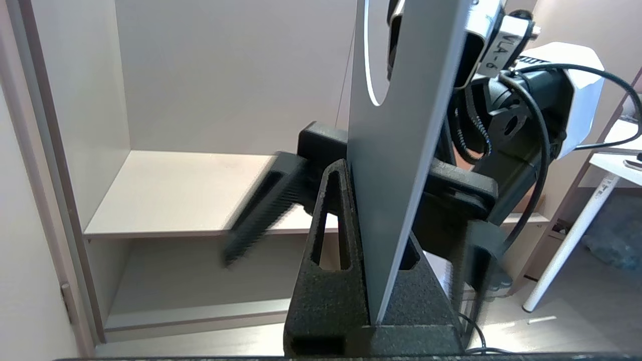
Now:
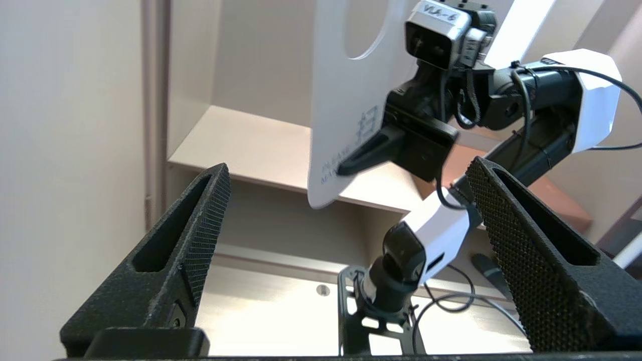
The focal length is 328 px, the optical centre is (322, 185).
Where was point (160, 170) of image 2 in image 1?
[76, 247]
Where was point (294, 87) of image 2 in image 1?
[224, 114]
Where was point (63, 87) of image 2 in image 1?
out of view
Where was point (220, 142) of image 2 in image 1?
[148, 194]
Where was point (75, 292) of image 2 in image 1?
out of view
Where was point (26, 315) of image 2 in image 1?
out of view
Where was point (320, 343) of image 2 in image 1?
out of view
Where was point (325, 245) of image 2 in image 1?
[293, 278]
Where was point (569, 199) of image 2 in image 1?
hidden
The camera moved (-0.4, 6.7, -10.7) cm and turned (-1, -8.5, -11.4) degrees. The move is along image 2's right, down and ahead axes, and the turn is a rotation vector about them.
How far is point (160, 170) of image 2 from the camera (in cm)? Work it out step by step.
Same point in image 1: (76, 247)
Lens distortion: small
With the camera's turn undone = (76, 247) rotated by (1, 8.5, 11.4) degrees = (139, 195)
Shift in y = 195 - 170 = 25 px
Pixels from centre = 195 - 185 = 10 px
Depth = (focal length * move down - pixels from centre * move ahead) / shift = (328 * 6.7 - 10 * (-10.7)) / 25 = (2197.6 - (-107)) / 25 = 2304.6 / 25 = 92.2 cm
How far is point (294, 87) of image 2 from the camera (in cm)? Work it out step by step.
Same point in image 1: (224, 114)
Lens distortion: small
With the camera's turn undone = (224, 114) rotated by (1, 8.5, 11.4) degrees = (290, 97)
Shift in y = 97 - 87 = 10 px
Pixels from centre = 97 - 185 = -88 px
Depth = (focal length * move down - pixels from centre * move ahead) / shift = (328 * 6.7 - (-88) * (-10.7)) / 10 = (2197.6 - 941.6) / 10 = 1256 / 10 = 125.6 cm
